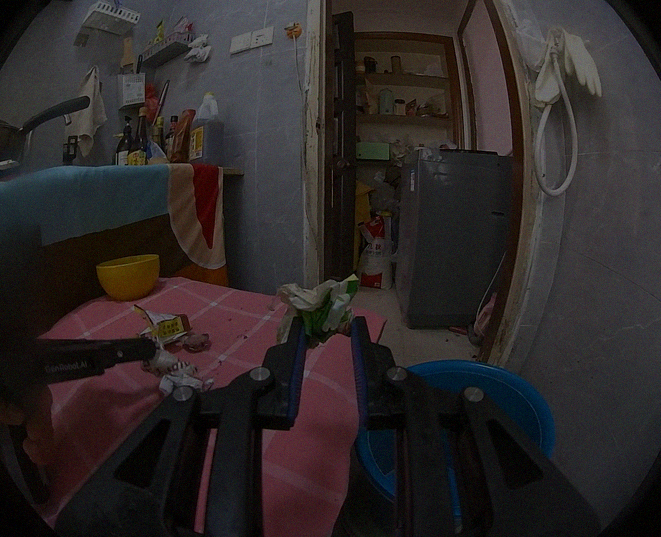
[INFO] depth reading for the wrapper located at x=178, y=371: 17.4 cm
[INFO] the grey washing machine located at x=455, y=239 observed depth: 100.8 cm
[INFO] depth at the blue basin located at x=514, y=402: 25.4 cm
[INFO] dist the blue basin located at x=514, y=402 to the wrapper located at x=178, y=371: 42.7 cm
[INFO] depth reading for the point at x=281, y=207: 76.4 cm
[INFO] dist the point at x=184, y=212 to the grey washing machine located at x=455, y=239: 102.2 cm
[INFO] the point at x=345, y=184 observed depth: 148.0 cm
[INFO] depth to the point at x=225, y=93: 68.6 cm
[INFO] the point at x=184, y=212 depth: 53.8 cm
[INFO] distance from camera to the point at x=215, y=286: 44.8 cm
